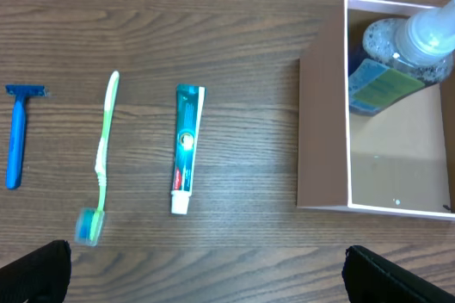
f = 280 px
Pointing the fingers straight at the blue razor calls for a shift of 0.201 m left and 0.002 m up.
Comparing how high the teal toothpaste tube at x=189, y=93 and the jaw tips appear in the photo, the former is higher.
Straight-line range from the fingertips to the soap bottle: 0.245 m.
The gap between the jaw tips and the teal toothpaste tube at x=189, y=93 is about 0.248 m.
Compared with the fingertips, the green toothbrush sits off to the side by 0.118 m left.
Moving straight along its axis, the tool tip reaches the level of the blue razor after 0.229 m.
